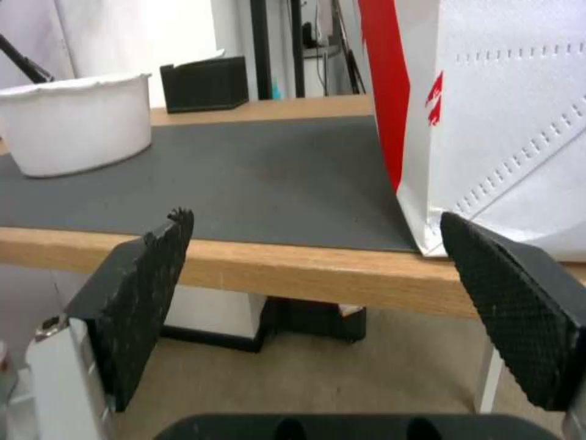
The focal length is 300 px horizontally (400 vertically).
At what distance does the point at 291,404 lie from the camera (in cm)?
104.1

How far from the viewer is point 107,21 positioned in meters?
0.936

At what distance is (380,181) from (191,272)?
210mm

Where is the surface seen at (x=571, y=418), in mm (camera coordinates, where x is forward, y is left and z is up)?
(71, -66, -36)

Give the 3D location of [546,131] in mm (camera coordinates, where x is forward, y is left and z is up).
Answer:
(178, -152, 39)

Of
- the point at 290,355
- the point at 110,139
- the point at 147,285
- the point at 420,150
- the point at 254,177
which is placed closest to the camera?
the point at 147,285

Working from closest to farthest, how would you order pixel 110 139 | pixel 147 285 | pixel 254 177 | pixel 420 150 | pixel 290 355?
pixel 147 285
pixel 420 150
pixel 254 177
pixel 110 139
pixel 290 355

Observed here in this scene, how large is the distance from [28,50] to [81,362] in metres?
1.310

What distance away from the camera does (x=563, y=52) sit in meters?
0.166

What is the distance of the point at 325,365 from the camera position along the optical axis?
1.143 meters

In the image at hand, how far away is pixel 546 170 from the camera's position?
7.20 inches

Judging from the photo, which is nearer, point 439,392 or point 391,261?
point 391,261

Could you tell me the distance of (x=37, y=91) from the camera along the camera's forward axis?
1.249 feet

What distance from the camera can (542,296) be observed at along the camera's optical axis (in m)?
0.077

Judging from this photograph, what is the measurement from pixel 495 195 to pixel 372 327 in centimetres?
113.8

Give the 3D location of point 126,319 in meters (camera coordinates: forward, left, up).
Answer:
(0.082, 0.047, -0.021)

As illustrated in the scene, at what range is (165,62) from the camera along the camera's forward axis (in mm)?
933

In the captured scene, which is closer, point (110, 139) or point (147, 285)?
point (147, 285)

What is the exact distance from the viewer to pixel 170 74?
0.795m

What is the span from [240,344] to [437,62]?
1.195m

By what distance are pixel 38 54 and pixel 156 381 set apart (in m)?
0.966

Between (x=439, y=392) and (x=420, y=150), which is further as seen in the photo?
(x=439, y=392)

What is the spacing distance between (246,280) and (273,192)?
0.107m
